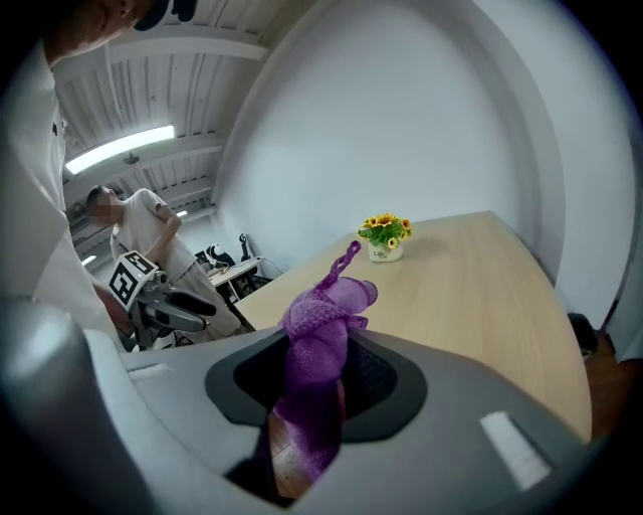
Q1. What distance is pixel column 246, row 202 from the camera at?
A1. 2.30m

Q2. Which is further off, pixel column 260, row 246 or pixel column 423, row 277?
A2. Pixel column 260, row 246

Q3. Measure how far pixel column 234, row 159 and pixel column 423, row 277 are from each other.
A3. 2.83m

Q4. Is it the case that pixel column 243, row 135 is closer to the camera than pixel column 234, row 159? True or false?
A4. True

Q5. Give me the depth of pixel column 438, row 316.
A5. 0.21m

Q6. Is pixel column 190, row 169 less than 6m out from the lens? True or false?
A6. True

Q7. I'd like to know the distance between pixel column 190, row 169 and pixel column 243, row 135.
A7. 2.21m

